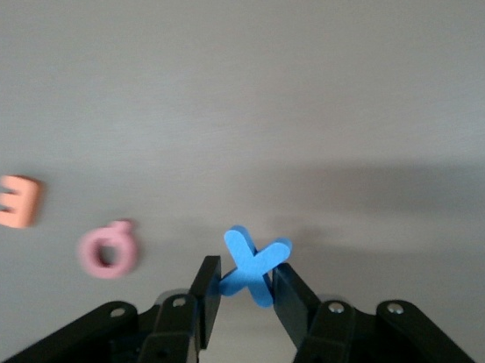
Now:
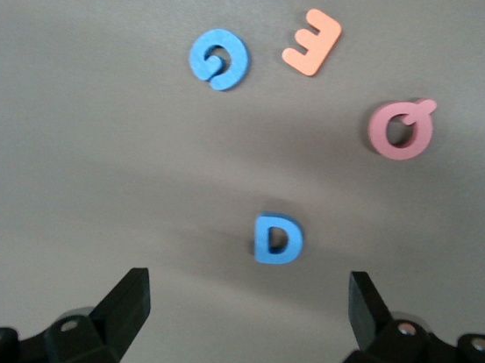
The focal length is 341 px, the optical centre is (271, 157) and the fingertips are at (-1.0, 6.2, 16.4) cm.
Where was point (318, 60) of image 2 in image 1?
[25, 213]
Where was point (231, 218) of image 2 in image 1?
out of view
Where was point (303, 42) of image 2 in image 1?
[5, 202]
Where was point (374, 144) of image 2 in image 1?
[85, 270]
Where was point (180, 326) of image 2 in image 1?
out of view
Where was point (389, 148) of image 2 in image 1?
[100, 269]
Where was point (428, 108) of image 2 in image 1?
[124, 228]
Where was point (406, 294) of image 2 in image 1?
out of view
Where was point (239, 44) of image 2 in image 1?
out of view
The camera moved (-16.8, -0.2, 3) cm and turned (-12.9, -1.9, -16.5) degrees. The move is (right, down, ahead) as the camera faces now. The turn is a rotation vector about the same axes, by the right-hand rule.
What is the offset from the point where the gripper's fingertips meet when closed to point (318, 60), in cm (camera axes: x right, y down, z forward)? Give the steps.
Same point in image 1: (25, 213)
Lens distortion: small
Without the rotation = (25, 213) rotated by (12.9, 1.9, 16.5) degrees = (44, 67)
Disparity in x = 44 − 318 = -274 px
Pixels from centre = 44 − 271 = -227 px
Depth = (focal length × move right − pixels from centre × move ahead) / disparity = (341 × (-16.8) − (-227) × 3) / (-274) = (-5728.8 − (-681)) / (-274) = -5047.8 / (-274) = 18.4 cm
Right of the camera = (x − centre x) × depth / focal length = (318 − 271) × 18.4 / 341 = 2.5 cm
Down from the camera = (y − centre y) × depth / focal length = (60 − 157) × 18.4 / 341 = -5.2 cm
From the fingertips = (right, down, depth) − fingertips = (2.5, -5.2, 18.4) − (-1.0, 6.2, 16.4) = (3.5, -11.4, 2.0) cm
Is that point where the fingertips would close? no
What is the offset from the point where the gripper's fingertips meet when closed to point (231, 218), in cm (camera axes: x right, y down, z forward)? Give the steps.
Same point in image 1: out of view, so can't triangulate
Estimated depth ≈ 21.5 cm
Right of the camera = (x − centre x) × depth / focal length = (231 − 271) × 21.5 / 341 = -2.5 cm
Down from the camera = (y − centre y) × depth / focal length = (218 − 157) × 21.5 / 341 = 3.8 cm
From the fingertips = (right, down, depth) − fingertips = (-2.5, 3.8, 21.5) − (-1.0, 6.2, 16.4) = (-1.5, -2.4, 5.1) cm
Is that point where the fingertips would close? no
